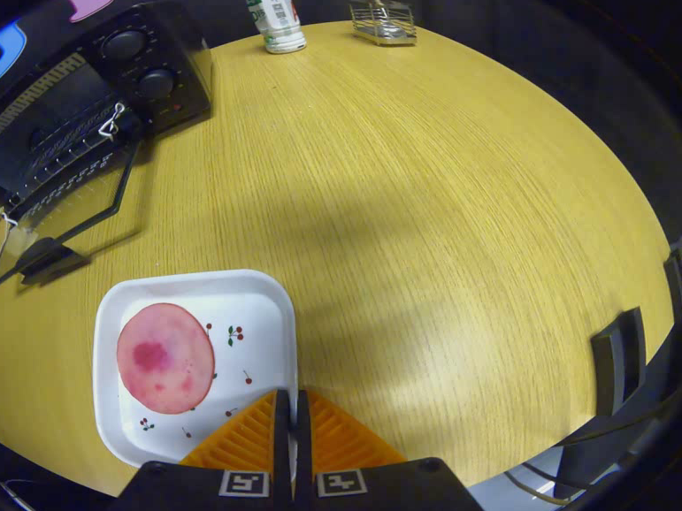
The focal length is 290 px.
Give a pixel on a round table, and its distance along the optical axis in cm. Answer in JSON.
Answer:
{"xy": [429, 214], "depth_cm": 19.4}

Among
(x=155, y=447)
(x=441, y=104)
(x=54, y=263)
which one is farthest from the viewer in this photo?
(x=441, y=104)

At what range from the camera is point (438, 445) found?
5.03 inches

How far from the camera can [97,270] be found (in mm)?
197

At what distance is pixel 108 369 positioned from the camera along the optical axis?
141mm

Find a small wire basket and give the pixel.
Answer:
[383,22]

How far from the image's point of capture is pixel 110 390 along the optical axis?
0.14m

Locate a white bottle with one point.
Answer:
(273, 12)

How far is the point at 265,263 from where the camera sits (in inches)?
7.34

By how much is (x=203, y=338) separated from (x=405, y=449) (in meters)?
0.15

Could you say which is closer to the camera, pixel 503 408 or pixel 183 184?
pixel 503 408

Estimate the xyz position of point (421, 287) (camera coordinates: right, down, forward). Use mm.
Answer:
(50, 22, 171)

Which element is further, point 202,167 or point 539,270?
point 202,167

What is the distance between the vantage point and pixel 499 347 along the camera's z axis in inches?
5.92

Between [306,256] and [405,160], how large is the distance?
4.69 inches

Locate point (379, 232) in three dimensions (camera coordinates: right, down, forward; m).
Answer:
(0.025, -0.018, 0.190)

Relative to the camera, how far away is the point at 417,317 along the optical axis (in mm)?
163

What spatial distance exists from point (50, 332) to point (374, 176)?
0.35 metres

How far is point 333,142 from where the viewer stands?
0.23m

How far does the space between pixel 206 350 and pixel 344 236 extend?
0.12m
